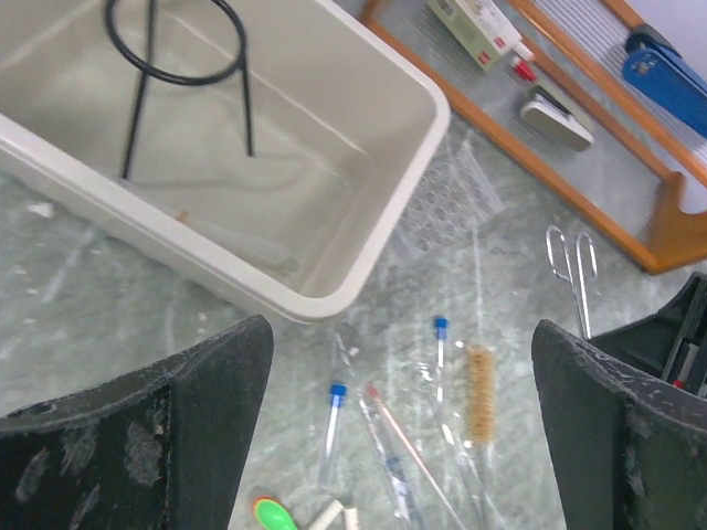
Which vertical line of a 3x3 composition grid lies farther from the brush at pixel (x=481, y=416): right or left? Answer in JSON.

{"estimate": "left"}

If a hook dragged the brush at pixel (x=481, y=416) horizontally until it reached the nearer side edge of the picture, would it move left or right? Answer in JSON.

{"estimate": "right"}

